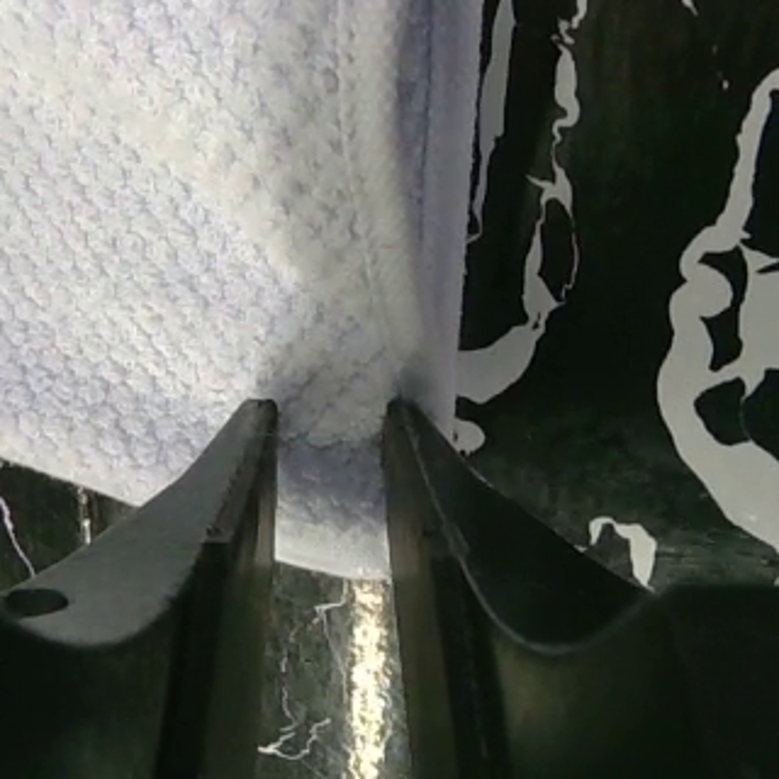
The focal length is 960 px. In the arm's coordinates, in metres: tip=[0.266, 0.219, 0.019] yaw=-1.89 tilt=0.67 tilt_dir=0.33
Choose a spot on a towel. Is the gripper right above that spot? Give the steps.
Towel: pixel (15, 83)
Going straight down, the gripper lands at: (329, 426)
Error right in the image ~ -0.047 m
Error up in the image ~ 0.052 m
Image right, in the arm's axes = (cos(yaw), sin(yaw)) = (cos(-1.89), sin(-1.89)) = (-0.314, -0.949)
Image up, in the arm's axes = (-sin(yaw), cos(yaw)) = (0.949, -0.314)
Move = error right * image right + error up * image up = -0.047 * (-0.314, -0.949) + 0.052 * (0.949, -0.314) = (0.064, 0.028) m
Goal = tip + move = (0.266, 0.219) + (0.064, 0.028) = (0.330, 0.247) m
Distance to move = sqrt(0.064**2 + 0.028**2) = 0.070 m
Lined up (within 0.02 m)? 0.070 >= 0.02, so no
